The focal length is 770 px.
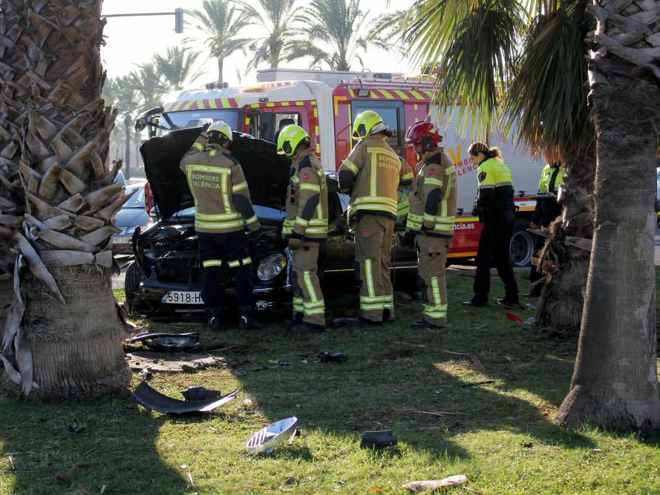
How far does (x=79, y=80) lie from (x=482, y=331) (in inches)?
182

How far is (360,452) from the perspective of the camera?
13.7 ft

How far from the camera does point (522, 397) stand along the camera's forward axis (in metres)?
5.29

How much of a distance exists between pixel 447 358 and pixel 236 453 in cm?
279

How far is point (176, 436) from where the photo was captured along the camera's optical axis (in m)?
4.55

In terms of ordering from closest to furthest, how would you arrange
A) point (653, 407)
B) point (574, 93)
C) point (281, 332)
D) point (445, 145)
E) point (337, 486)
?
point (337, 486) → point (653, 407) → point (574, 93) → point (281, 332) → point (445, 145)

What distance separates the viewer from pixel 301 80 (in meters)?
12.1

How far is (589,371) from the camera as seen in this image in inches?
179

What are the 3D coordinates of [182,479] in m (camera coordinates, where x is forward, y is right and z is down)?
(3.85, -0.74, 1.16)

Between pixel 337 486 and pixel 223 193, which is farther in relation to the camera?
pixel 223 193

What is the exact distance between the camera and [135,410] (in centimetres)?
502

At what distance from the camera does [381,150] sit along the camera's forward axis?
7.98m

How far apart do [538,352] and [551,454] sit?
2797 mm

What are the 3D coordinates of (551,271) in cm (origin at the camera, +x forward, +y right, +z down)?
(745, 212, 23)

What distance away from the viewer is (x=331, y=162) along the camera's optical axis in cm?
1178

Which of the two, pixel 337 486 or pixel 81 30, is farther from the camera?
pixel 81 30

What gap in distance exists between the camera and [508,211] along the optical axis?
9.39 m

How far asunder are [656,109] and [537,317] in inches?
139

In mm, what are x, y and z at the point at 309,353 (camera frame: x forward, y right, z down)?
(6888, -185, 946)

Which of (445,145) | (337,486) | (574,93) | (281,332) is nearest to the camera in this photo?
(337,486)

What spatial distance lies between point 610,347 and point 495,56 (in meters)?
3.55

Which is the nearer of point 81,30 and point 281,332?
point 81,30

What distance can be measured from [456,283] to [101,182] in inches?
272
